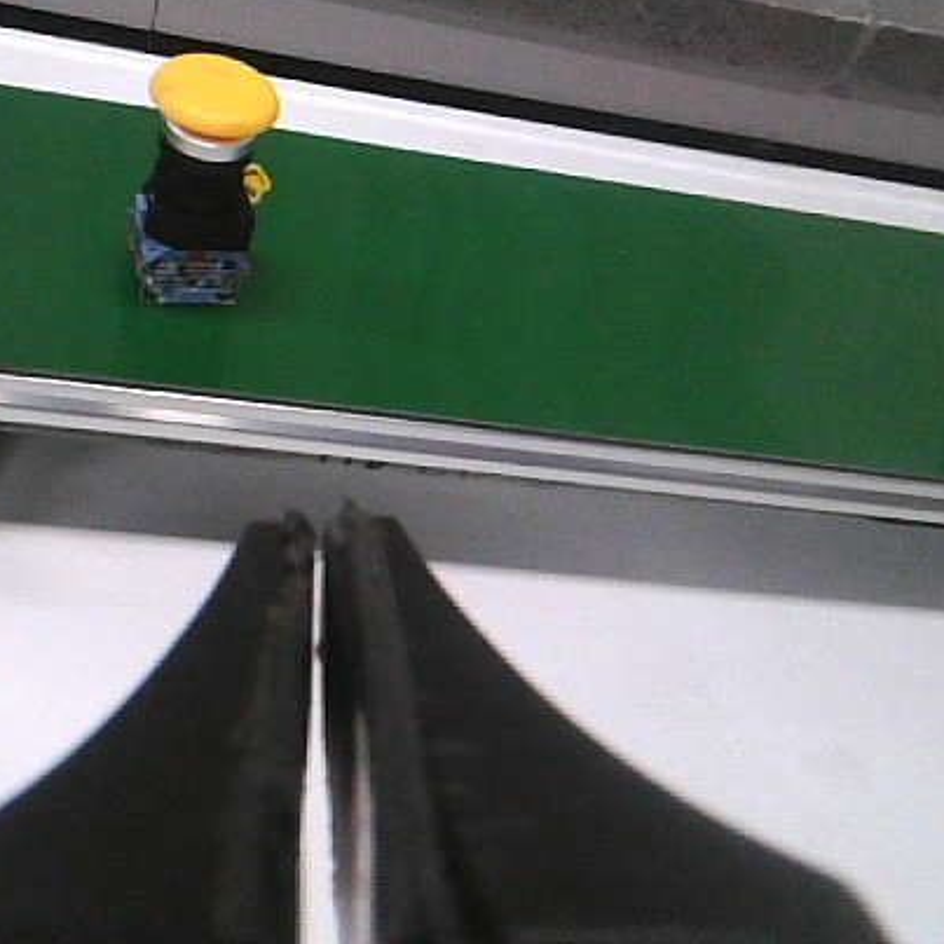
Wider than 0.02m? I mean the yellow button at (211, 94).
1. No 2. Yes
2

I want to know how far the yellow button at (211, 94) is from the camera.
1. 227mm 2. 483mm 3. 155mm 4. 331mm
4

